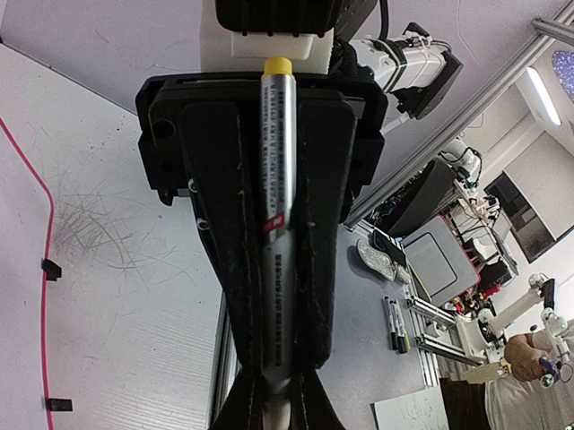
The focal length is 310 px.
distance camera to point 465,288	134.0cm
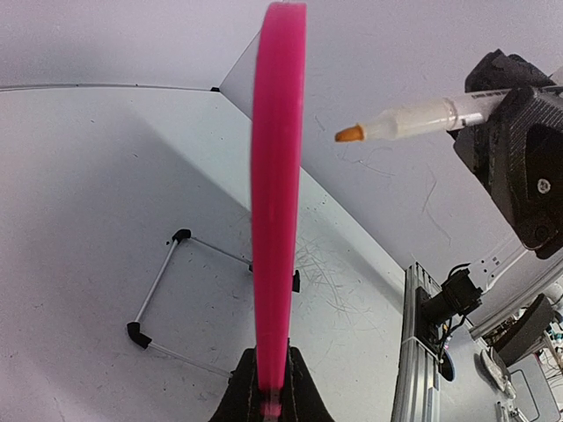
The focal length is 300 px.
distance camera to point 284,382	7.2cm
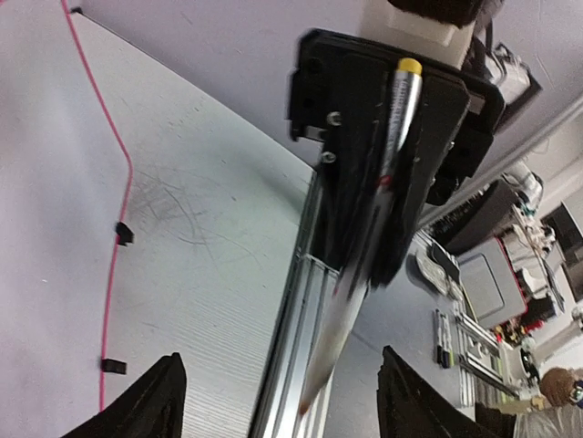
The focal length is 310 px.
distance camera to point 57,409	16.6cm
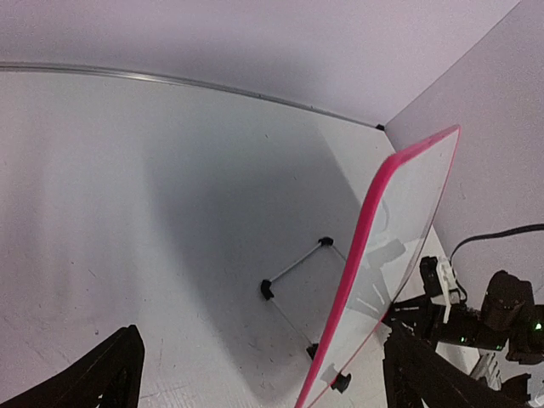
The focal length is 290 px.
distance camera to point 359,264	13.4cm
